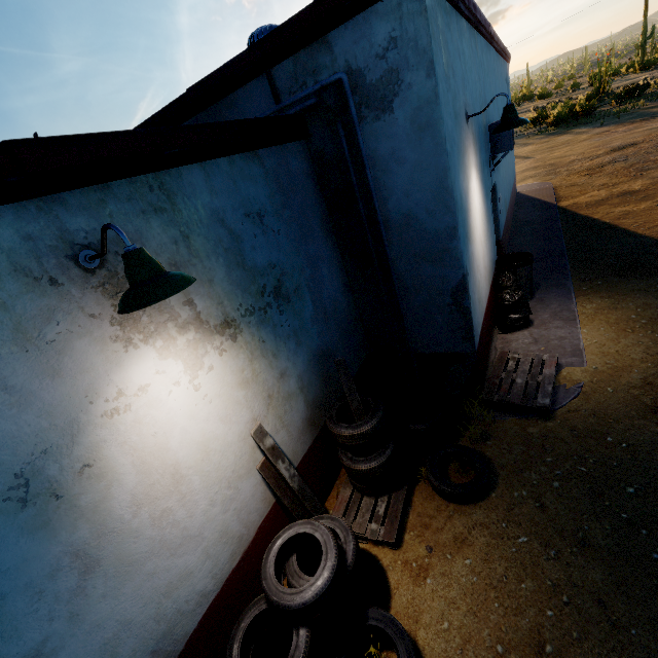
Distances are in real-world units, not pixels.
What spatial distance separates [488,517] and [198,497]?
2875 mm

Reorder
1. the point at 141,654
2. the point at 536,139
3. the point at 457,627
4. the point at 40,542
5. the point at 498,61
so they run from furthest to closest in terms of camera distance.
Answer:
the point at 536,139 > the point at 498,61 > the point at 457,627 > the point at 141,654 > the point at 40,542

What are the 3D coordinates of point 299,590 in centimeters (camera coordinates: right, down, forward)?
(-22, 200, 251)

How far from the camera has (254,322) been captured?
10.7 feet

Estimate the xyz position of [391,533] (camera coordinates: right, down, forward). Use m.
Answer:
(0.65, 2.15, 3.46)

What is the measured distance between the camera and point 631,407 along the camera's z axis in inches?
158

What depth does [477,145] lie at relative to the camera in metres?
5.31

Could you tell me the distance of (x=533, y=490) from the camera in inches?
137

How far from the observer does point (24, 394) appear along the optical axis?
5.93 feet

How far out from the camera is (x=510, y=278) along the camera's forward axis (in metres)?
6.18

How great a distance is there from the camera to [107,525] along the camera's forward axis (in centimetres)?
212

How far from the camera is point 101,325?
2.13 metres

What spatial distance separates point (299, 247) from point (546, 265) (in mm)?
6767

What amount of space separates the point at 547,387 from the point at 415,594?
3.10 meters

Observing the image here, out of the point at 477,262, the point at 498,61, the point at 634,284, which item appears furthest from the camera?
the point at 498,61

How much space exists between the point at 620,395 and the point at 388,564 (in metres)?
3.60

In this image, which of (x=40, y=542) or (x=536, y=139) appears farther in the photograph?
(x=536, y=139)

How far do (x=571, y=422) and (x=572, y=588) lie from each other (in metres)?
1.96

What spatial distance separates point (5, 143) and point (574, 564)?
5.01 m

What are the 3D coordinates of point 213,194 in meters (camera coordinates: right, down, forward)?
(-1.02, -1.18, 2.90)

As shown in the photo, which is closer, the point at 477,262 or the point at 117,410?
the point at 117,410

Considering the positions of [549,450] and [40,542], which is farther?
[549,450]

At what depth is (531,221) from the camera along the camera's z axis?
10781 mm
